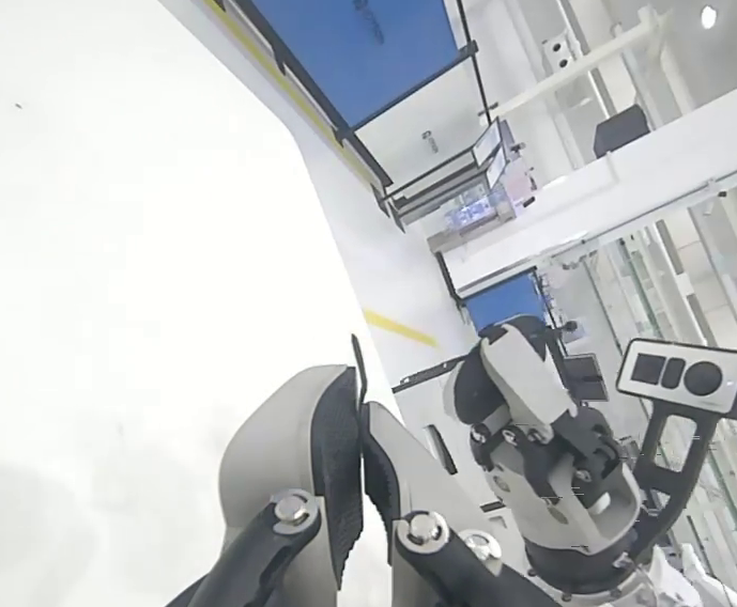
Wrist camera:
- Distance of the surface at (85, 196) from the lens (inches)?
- 11.3 inches
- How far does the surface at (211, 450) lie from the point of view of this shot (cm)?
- 27.9 centimeters
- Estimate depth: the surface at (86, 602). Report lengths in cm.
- 17.0 centimeters
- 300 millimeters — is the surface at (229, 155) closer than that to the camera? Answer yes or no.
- no
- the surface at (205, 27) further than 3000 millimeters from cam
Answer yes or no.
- no
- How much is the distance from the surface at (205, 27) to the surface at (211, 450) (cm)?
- 245.7 centimeters
